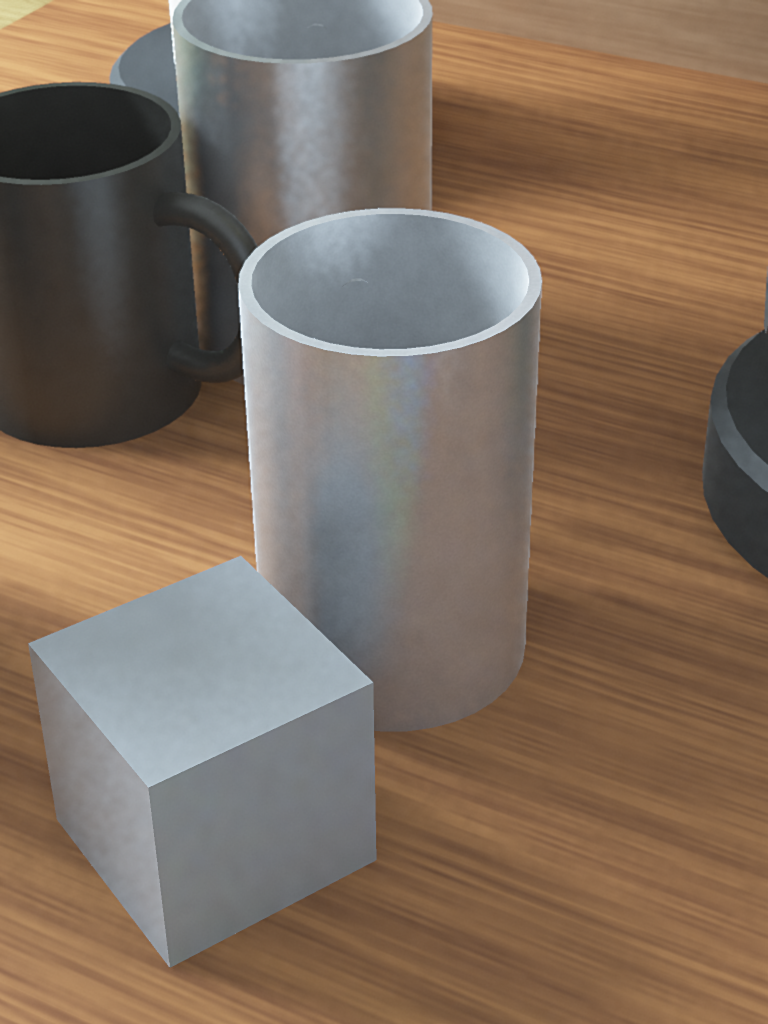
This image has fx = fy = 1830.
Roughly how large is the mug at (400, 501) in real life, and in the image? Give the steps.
Actual size ≈ 13.2 cm
Opposite edges: (386, 209), (412, 730)
Size in the image = √((412 − 386)² + (730 − 209)²) = 522 px
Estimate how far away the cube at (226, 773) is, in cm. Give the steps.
Actual size ≈ 7.8 cm
Opposite edges: (136, 599), (293, 902)
Size in the image = √((293 − 136)² + (902 − 599)²) = 341 px
Depth = focal length × actual size ÷ size in the image = 1830 × 7.8 ÷ 341 = 41.9 cm
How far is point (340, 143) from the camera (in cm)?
54.8
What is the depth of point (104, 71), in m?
0.82
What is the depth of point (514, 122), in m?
0.77
